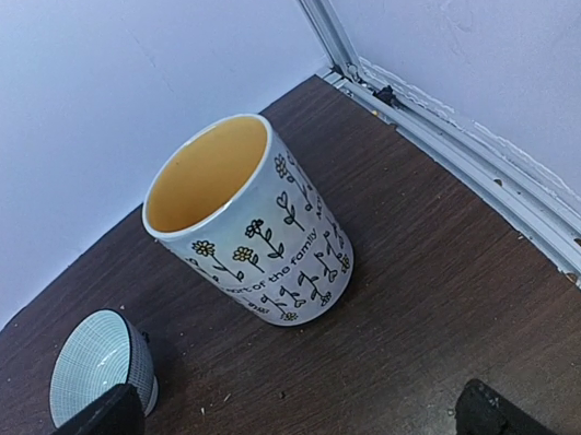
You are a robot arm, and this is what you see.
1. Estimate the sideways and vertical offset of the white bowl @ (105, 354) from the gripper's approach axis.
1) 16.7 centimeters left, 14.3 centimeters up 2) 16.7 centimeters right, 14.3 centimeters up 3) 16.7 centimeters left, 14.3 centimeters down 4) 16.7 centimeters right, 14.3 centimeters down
3
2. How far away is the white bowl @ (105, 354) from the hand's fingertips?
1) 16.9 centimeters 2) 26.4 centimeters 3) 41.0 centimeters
2
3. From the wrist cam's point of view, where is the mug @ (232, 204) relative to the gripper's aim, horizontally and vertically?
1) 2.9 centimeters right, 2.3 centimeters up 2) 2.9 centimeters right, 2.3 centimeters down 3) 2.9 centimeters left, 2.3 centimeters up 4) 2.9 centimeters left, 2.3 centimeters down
3
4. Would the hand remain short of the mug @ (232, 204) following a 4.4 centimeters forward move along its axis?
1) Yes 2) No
1
